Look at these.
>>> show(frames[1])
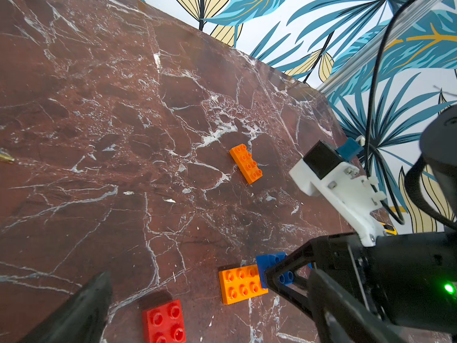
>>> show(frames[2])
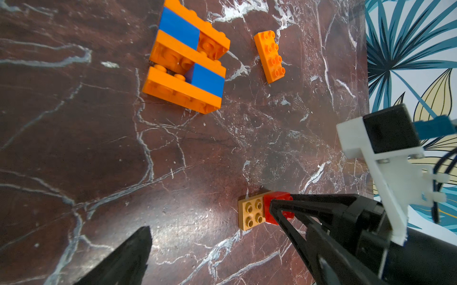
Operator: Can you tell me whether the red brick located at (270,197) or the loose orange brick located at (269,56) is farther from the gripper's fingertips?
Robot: the loose orange brick
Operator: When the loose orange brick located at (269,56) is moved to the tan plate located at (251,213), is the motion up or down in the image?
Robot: down
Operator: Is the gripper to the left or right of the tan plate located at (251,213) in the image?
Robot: left
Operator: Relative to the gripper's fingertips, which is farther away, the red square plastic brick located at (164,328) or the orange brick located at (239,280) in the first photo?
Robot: the orange brick
